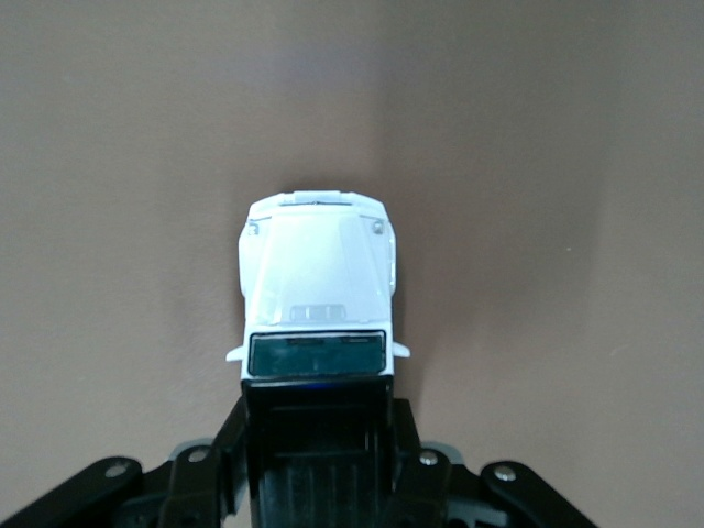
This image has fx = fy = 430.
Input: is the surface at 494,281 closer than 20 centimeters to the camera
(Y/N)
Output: Y
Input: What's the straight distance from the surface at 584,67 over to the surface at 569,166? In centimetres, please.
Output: It's about 3.7 centimeters.
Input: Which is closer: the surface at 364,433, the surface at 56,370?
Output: Closer: the surface at 364,433
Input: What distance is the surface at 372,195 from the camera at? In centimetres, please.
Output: It's roughly 16.5 centimeters from the lens.
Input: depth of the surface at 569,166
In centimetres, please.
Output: Roughly 16.6 centimeters from the viewpoint.
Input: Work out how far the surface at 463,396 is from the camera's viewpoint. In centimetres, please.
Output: About 18.1 centimeters.
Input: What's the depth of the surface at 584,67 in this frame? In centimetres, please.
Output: Close to 16.0 centimeters.
